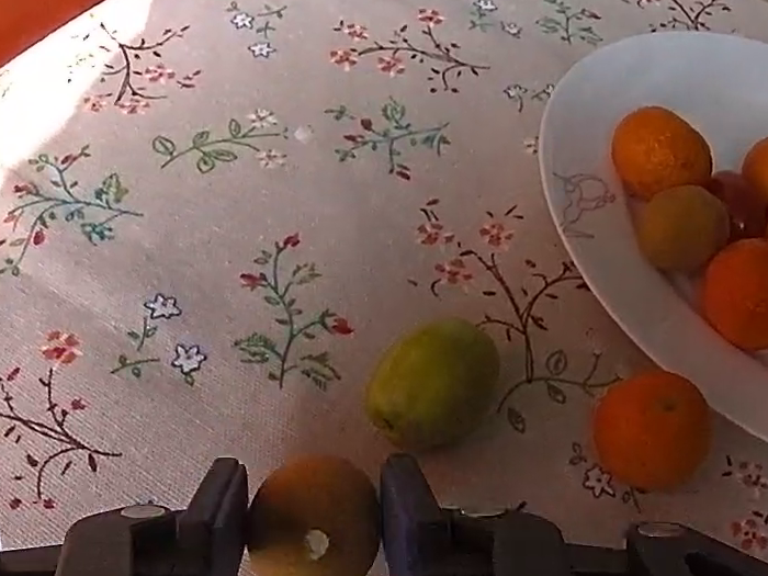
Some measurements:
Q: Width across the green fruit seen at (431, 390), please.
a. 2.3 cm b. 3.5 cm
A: b
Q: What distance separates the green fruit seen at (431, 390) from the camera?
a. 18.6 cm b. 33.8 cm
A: a
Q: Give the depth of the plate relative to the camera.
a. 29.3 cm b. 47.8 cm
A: a
